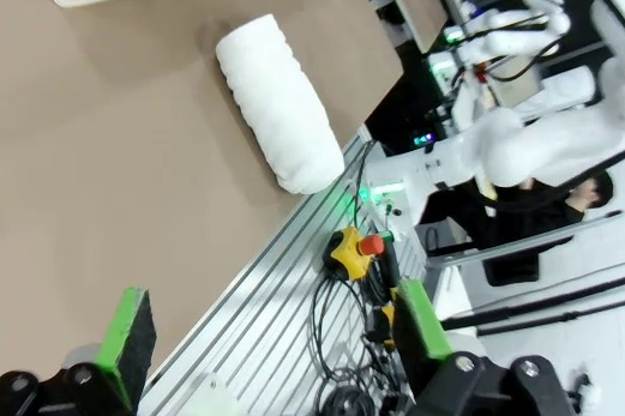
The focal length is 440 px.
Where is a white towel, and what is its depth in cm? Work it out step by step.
Location: (280, 101)
Opposite edges: (239, 28), (324, 189)
Span in pixels = sqrt((324 - 239)**2 + (189 - 28)**2) = 182 px
Physical span ~ 21.0 cm
Distance = focal length * physical span / span in pixels = 440 * 21.0 / 182 = 50.8 cm
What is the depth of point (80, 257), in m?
0.312
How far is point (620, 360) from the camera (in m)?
1.607
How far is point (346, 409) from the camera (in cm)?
69.0
